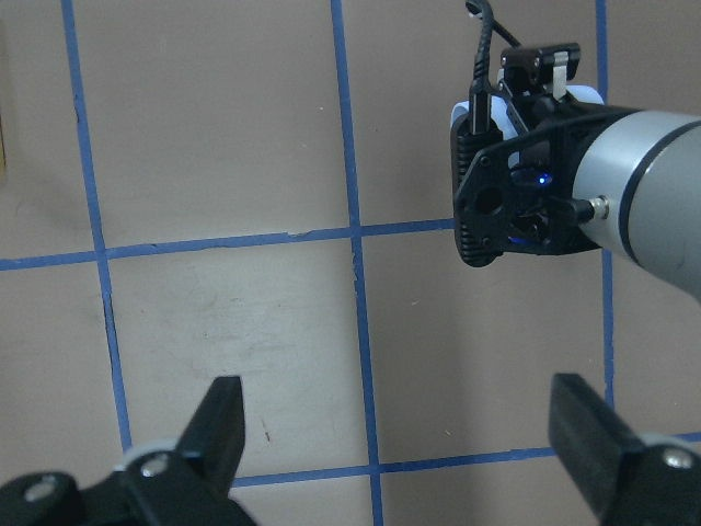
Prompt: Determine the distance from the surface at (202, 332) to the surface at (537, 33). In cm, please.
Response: 41.6 centimetres

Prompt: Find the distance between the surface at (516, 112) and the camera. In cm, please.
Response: 29.5 centimetres

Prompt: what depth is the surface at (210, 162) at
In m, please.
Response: 0.469 metres

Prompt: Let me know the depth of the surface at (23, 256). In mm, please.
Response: 474 millimetres

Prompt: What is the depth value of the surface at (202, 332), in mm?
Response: 487 millimetres

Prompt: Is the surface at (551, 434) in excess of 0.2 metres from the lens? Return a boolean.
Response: false

